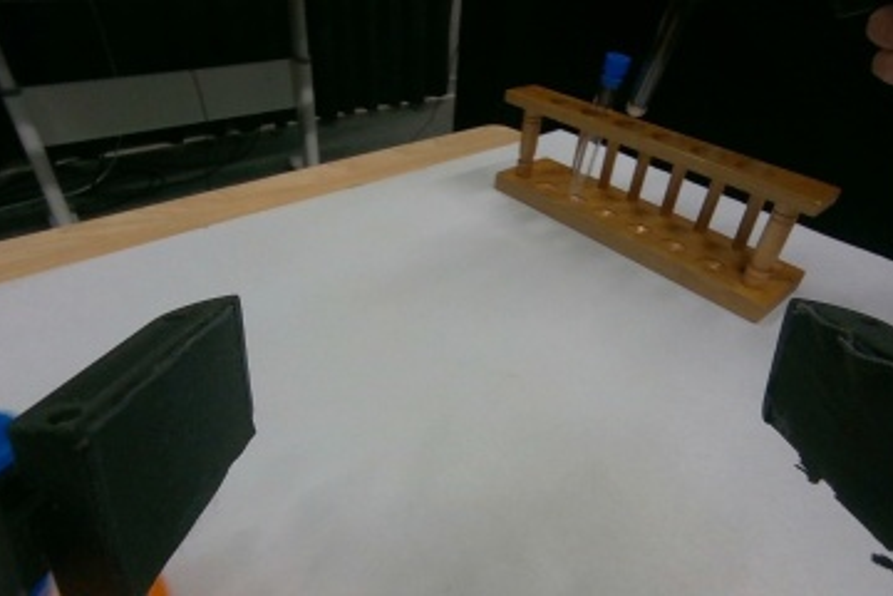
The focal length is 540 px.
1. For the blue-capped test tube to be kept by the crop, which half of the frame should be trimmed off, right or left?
left
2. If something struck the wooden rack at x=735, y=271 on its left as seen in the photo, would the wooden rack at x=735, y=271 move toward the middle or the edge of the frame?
the edge
